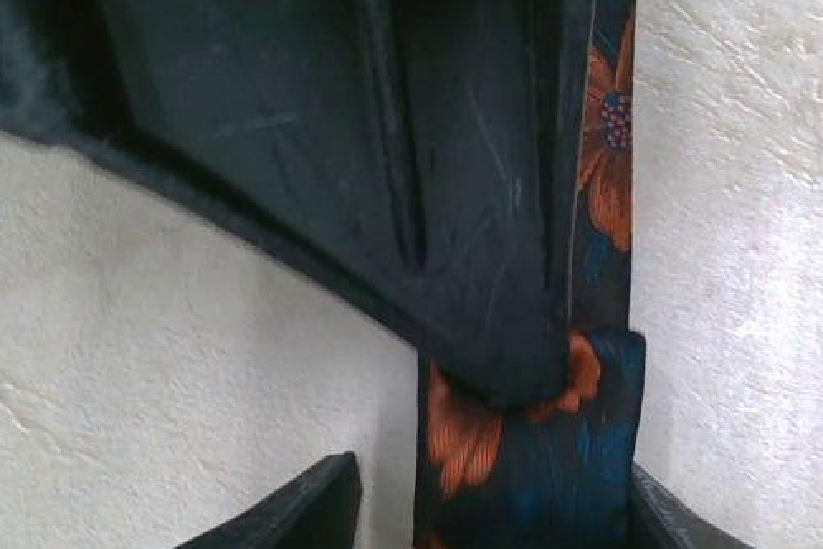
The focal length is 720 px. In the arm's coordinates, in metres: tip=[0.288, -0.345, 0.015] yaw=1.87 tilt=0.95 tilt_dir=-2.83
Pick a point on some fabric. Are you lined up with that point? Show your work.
Fabric: at (524, 470)
Where the gripper would land if lowered straight down: (481, 474)
Offset right in the image ~ 0.009 m
Offset up in the image ~ 0.001 m
Image right, in the arm's axes = (cos(yaw), sin(yaw)) = (cos(1.87), sin(1.87)) = (-0.295, 0.956)
Image up, in the arm's axes = (-sin(yaw), cos(yaw)) = (-0.956, -0.295)
Move = offset right * image right + offset up * image up = 0.009 * (-0.295, 0.956) + 0.001 * (-0.956, -0.295) = (-0.004, 0.008) m
New position = tip + move = (0.288, -0.345) + (-0.004, 0.008) = (0.284, -0.337) m
Distance to move = sqrt((-0.004)**2 + 0.008**2) = 0.009 m
Lined up (within 0.02 m)? 0.009 < 0.02, so yes
